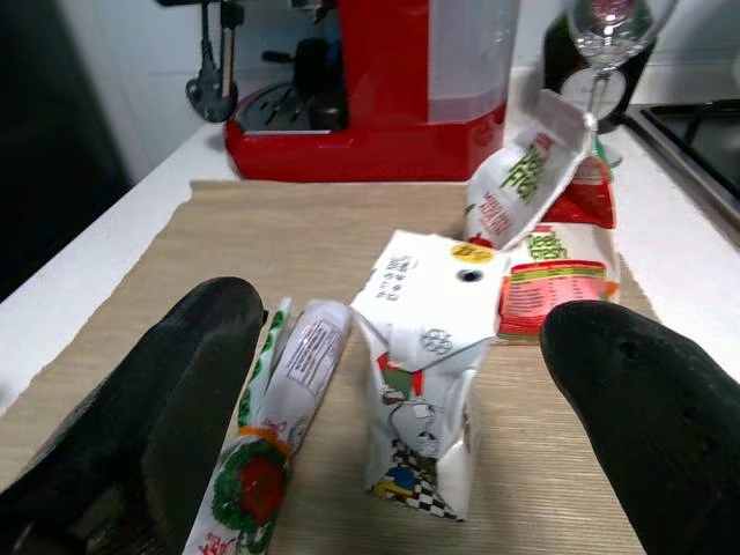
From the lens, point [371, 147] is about 39 cm away.
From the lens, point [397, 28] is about 34 cm away.
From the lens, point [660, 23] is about 36 cm away.
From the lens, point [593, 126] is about 18 cm away.
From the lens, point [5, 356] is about 26 cm away.
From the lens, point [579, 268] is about 22 cm away.
